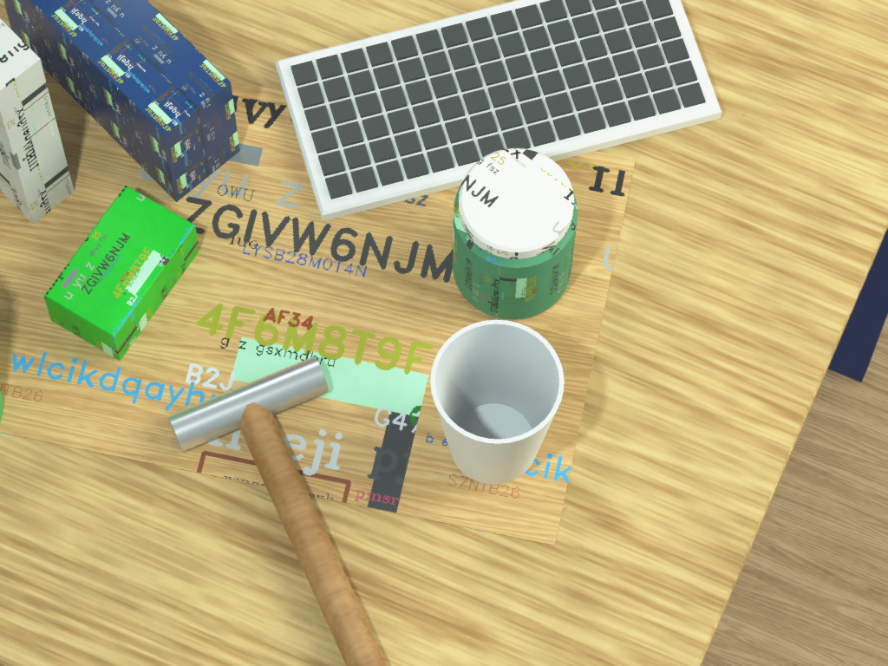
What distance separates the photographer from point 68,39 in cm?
201.3

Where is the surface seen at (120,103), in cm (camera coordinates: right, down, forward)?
(-22.6, -16.0, 201.9)

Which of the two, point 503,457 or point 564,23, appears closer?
point 503,457

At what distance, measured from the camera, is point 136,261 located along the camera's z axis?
201.5 centimetres

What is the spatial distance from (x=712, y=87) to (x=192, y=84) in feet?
1.266

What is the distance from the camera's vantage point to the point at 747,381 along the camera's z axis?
6.665 feet

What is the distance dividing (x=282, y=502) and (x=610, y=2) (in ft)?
1.501

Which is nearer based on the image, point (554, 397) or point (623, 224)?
point (554, 397)

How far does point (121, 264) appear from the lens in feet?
6.607

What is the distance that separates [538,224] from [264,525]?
281 mm

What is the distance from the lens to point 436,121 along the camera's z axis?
2091mm

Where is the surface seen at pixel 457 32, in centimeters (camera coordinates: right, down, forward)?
(1.0, -22.0, 211.9)

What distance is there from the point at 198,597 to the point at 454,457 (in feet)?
0.655

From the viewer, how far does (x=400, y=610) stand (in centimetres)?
196.4

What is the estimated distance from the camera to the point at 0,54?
6.235 feet

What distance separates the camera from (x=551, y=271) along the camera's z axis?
198.6 centimetres
